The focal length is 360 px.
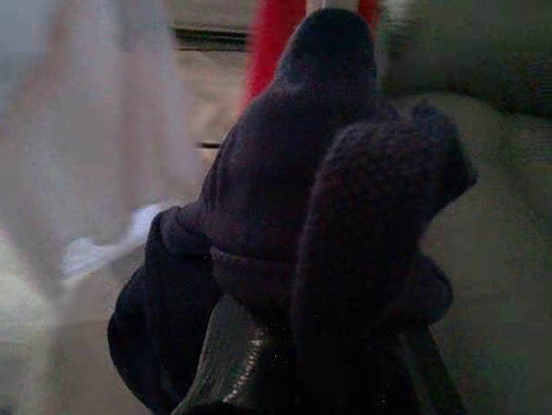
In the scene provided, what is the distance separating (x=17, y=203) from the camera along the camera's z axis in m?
0.52

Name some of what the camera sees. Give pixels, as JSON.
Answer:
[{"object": "dark garment", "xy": [327, 200]}]

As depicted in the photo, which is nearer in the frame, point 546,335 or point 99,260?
point 546,335

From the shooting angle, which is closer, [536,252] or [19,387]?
[536,252]

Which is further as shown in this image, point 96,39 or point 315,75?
point 96,39

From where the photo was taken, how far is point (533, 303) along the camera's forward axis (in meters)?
0.43

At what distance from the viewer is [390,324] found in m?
0.06

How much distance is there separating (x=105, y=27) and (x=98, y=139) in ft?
0.57

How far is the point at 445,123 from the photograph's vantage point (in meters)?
0.06

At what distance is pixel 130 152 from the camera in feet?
2.14

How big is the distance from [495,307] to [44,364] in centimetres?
75.7

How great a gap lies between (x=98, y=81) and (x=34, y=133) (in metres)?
0.12

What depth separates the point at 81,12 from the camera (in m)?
0.45

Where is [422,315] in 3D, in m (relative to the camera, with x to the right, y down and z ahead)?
(0.027, 0.020, 0.064)

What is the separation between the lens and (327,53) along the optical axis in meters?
0.07

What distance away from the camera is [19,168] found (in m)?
0.50

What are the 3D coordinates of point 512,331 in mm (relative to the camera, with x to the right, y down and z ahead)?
(277, 146, 415)

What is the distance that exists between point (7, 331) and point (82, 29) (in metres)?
0.59
